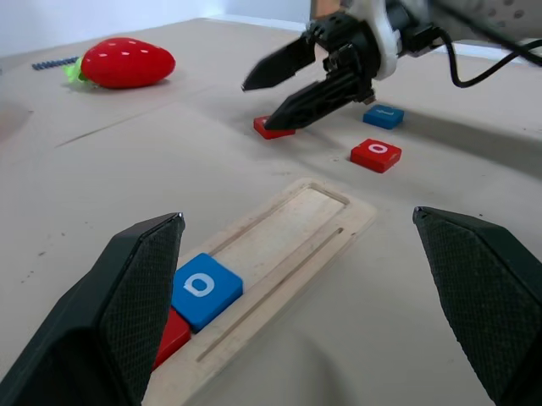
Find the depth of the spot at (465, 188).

Approximately 23.6 cm.

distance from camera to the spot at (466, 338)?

Approximately 7.7 cm.

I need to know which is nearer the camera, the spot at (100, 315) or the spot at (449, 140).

The spot at (100, 315).

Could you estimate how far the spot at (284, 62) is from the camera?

Approximately 30.5 cm.

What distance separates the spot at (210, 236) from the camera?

Approximately 19.5 cm.

